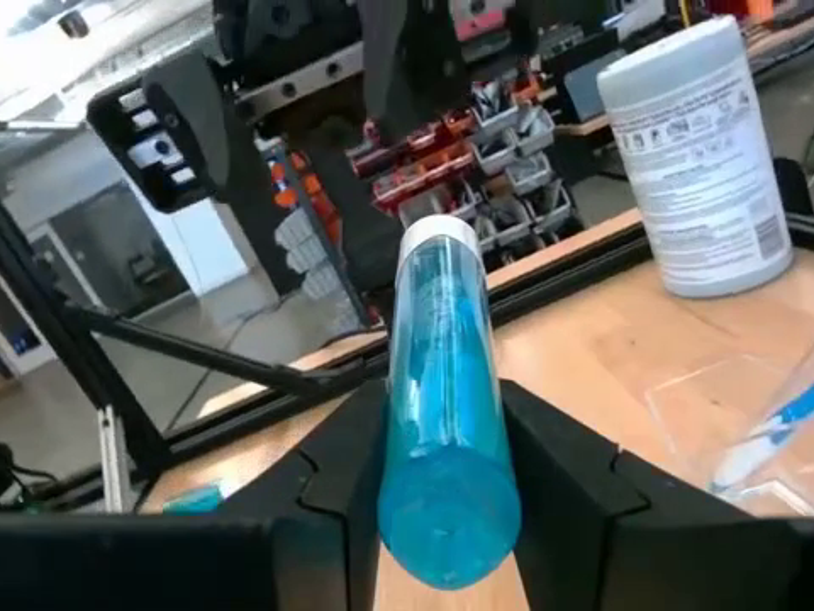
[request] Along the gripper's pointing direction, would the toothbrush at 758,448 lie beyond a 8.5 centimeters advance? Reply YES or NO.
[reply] YES
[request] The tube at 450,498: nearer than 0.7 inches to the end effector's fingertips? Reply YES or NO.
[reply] NO
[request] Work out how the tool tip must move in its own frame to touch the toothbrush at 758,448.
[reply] The gripper should go 163 millimeters right, 92 millimeters down and 115 millimeters forward.
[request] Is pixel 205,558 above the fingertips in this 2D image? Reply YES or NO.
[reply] NO.
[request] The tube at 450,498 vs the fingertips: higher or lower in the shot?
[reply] The tube at 450,498 is lower in the shot.
